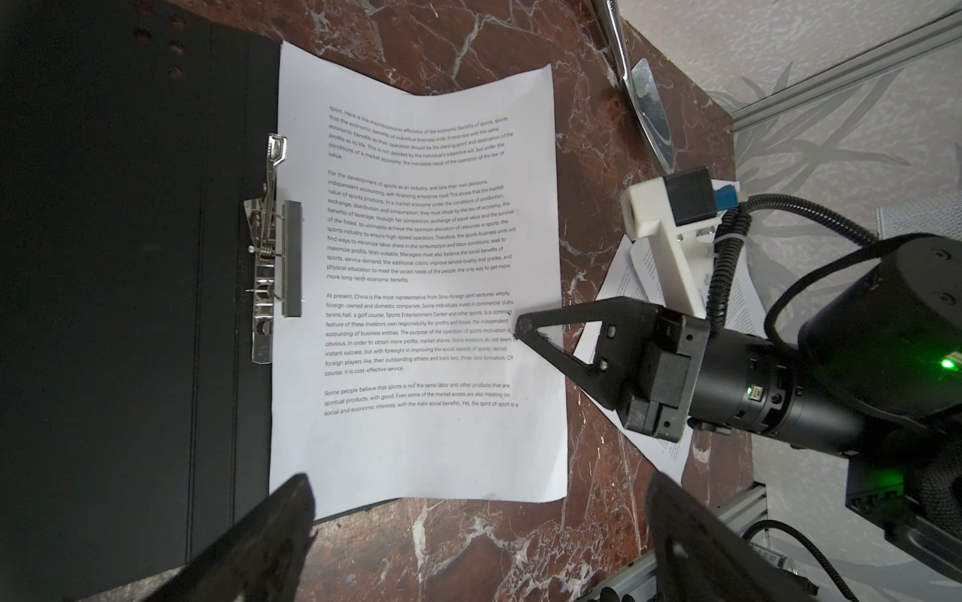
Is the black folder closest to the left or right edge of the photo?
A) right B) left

B)

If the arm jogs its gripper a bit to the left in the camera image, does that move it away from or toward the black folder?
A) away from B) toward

B)

